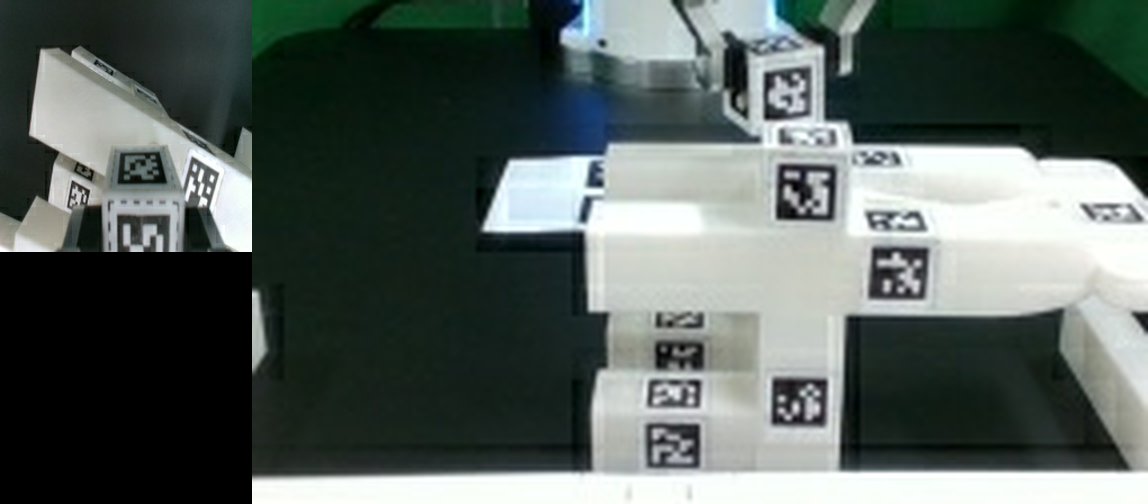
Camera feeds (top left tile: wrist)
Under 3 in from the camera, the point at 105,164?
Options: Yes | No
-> No
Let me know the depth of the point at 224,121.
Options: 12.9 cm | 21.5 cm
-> 21.5 cm
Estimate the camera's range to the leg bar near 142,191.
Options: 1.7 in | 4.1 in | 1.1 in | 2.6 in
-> 2.6 in
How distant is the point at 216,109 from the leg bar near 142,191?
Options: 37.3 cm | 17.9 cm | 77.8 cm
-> 17.9 cm
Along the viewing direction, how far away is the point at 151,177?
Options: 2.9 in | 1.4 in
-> 2.9 in
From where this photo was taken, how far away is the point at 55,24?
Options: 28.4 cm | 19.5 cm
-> 19.5 cm
